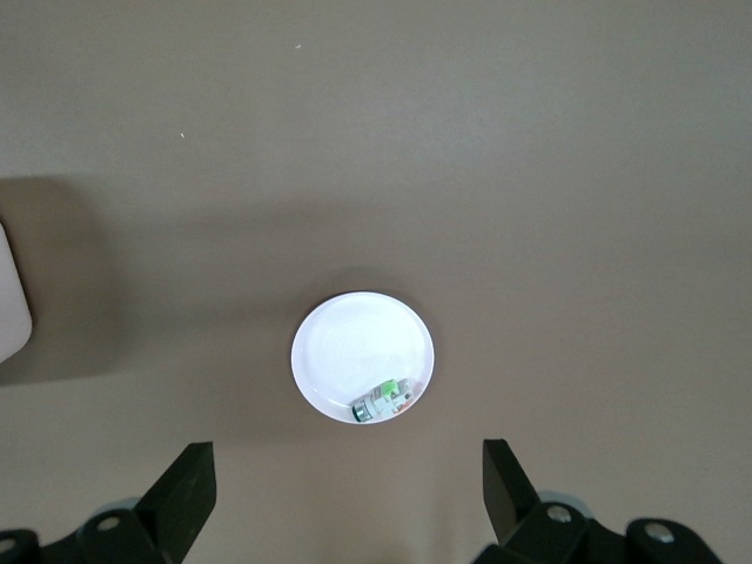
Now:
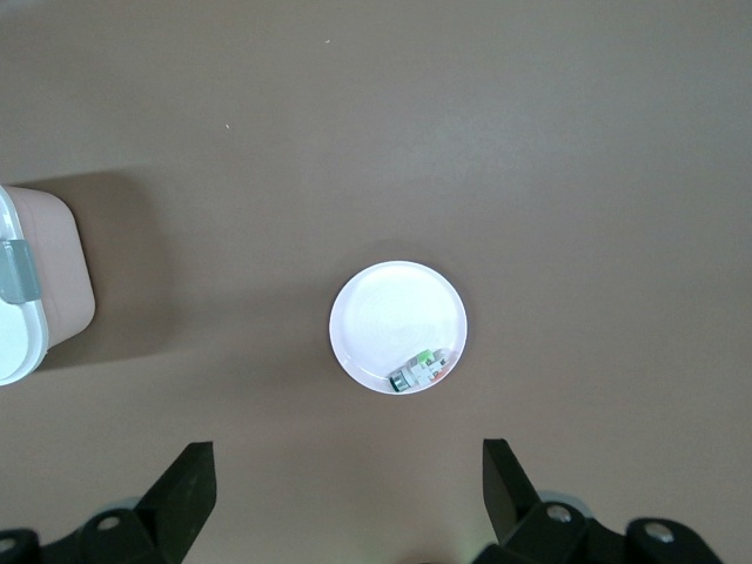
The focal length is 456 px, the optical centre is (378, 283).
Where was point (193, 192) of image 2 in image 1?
[142, 205]
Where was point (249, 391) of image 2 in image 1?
[205, 414]
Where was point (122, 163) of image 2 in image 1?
[60, 169]
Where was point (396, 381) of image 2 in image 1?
[358, 411]
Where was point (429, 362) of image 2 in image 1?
[393, 395]
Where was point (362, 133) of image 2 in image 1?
[333, 151]
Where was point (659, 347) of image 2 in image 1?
[622, 382]
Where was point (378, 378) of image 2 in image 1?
[341, 407]
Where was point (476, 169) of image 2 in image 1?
[453, 197]
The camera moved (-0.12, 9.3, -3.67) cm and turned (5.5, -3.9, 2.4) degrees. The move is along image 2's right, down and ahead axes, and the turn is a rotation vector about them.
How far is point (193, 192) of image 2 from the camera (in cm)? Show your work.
In image 1: (142, 205)
Lens distortion: small
With the camera's turn undone = (142, 205) rotated by (-5.5, 3.9, -2.4) degrees = (180, 260)
Parallax in y = 260 - 192 = 68 px
Pixels from centre = 260 - 283 = -23 px
Depth = (focal length * move down - pixels from centre * move ahead) / parallax = (456 * 9.3 - (-23) * (-3.67)) / 68 = (4240.8 - 84.41) / 68 = 4156.39 / 68 = 61.1 cm
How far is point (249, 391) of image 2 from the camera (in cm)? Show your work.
In image 1: (205, 414)
Lens distortion: small
With the camera's turn undone = (205, 414) rotated by (-5.5, 3.9, -2.4) degrees = (241, 466)
Parallax in y = 466 - 391 = 75 px
Pixels from centre = 466 - 283 = 183 px
Depth = (focal length * move down - pixels from centre * move ahead) / parallax = (456 * 9.3 - 183 * (-3.67)) / 75 = (4240.8 - (-671.61)) / 75 = 4912.41 / 75 = 65.5 cm
